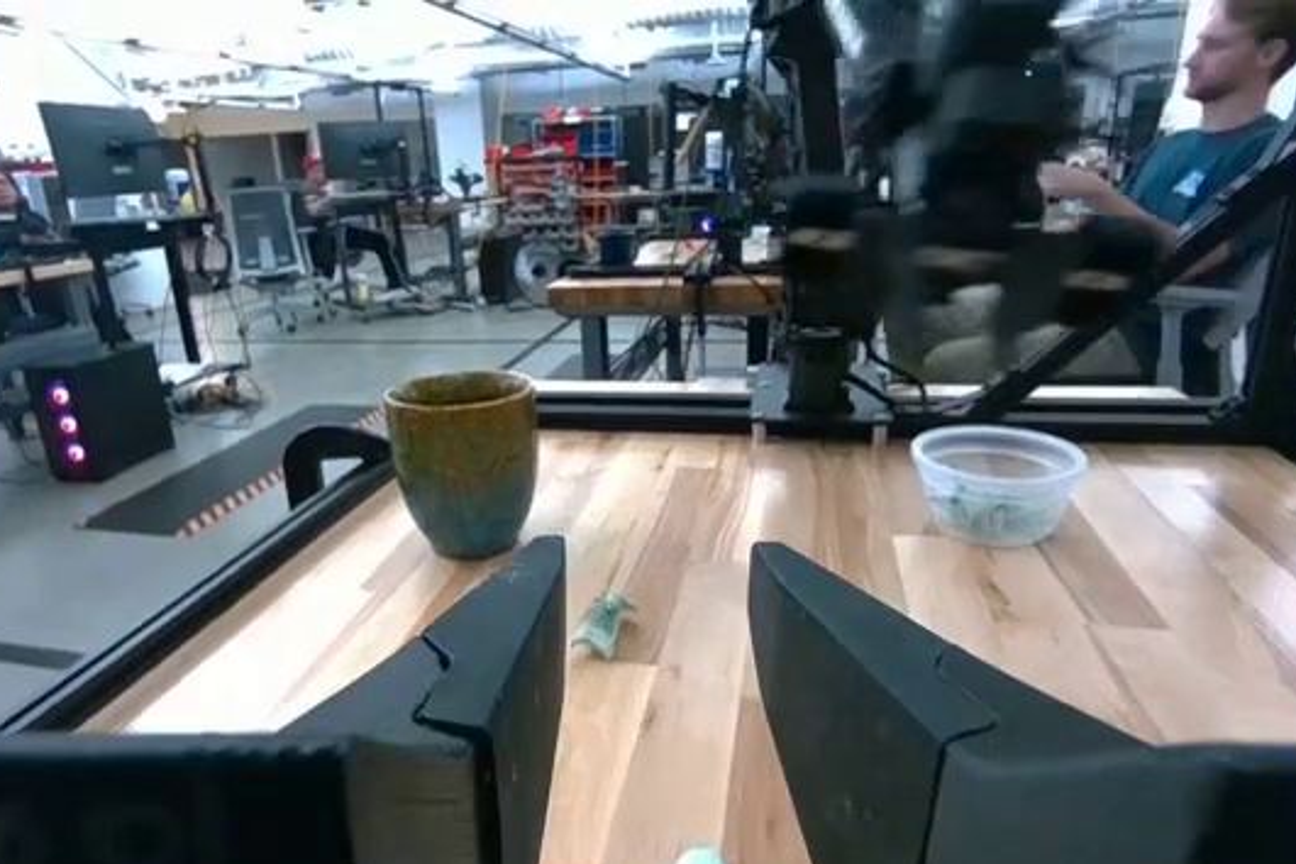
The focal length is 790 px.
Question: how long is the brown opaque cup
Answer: A ruler laid along the brown opaque cup would read about 130 mm.

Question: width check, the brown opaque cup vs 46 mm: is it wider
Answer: yes

